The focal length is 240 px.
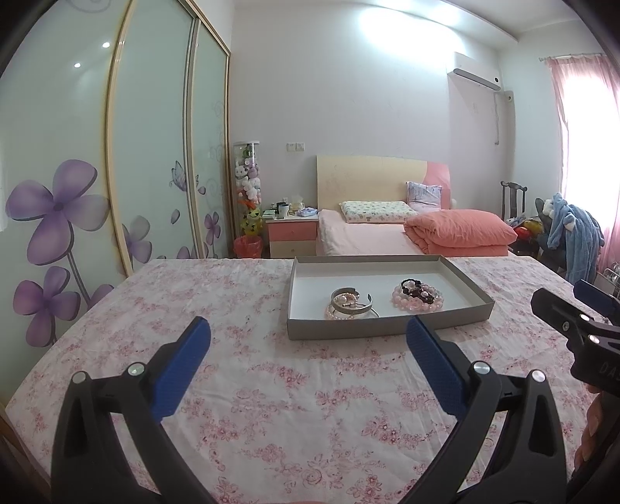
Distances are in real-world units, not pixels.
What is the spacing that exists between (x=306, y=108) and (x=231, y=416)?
2.48 m

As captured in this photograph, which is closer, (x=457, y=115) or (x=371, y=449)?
(x=371, y=449)

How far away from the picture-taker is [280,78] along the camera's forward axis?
194.5 centimetres

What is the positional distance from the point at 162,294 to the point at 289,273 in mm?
267

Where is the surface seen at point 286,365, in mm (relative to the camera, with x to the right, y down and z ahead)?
(-27, 134, 260)

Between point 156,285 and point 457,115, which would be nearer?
point 156,285

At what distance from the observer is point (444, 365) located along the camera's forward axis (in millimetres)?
70

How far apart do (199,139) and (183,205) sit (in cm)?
56.1

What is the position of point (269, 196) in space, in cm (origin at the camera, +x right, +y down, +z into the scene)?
(-41.0, -57.7, 238.2)

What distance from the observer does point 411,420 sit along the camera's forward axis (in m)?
0.18

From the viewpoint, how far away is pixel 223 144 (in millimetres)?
2059

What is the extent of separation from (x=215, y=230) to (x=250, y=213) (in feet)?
1.38

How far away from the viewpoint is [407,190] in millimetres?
2295

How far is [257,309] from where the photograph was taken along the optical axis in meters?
0.37

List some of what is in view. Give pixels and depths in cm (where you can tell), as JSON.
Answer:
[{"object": "orange duvet", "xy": [461, 233], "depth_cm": 120.4}, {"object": "pink nightstand", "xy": [291, 237], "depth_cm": 216.2}, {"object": "shallow grey cardboard tray", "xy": [388, 330], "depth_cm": 29.7}, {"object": "small pink bead bracelet", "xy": [351, 304]}]

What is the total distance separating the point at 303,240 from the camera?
7.123 feet

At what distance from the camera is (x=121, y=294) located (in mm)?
384

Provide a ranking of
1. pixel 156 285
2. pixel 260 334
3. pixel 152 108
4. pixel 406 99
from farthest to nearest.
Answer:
pixel 406 99 → pixel 152 108 → pixel 156 285 → pixel 260 334
